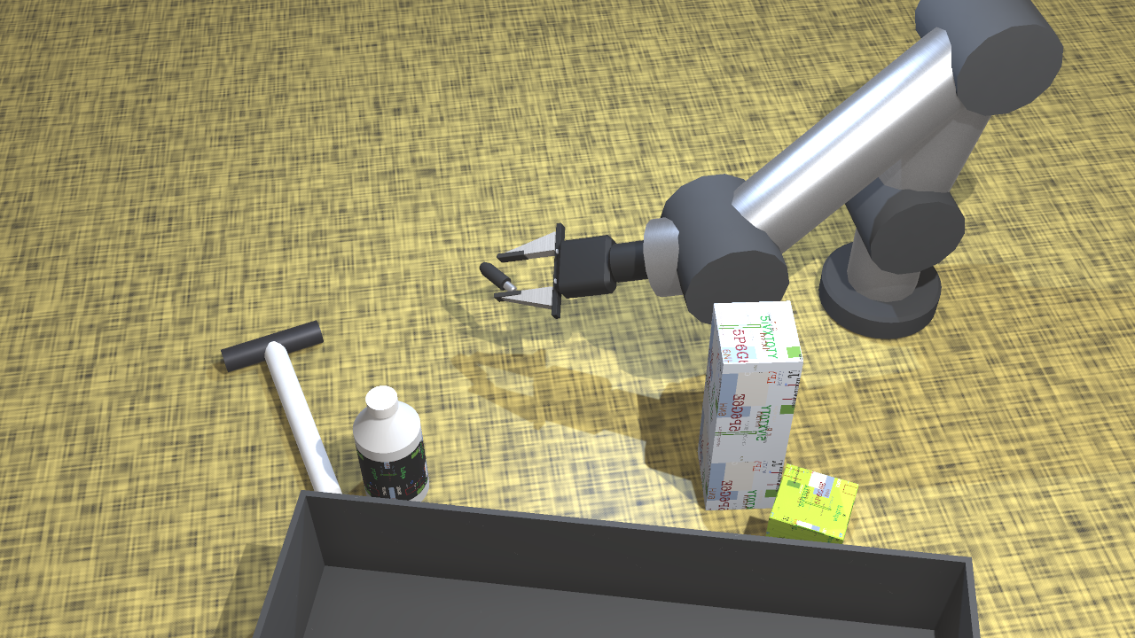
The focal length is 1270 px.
1. What's the depth of the box seen at [747, 403] in this frame?
approx. 1.16 m
2. how far away is the plug seen at [497, 276] from the camera in this shot
approx. 1.35 m
3. Please determine how far apart the bottle seen at [390, 447] and point [183, 361] are.
approx. 0.35 m
4. What is the distance between the camera and the hammer seen at [290, 392]?
approx. 1.36 m
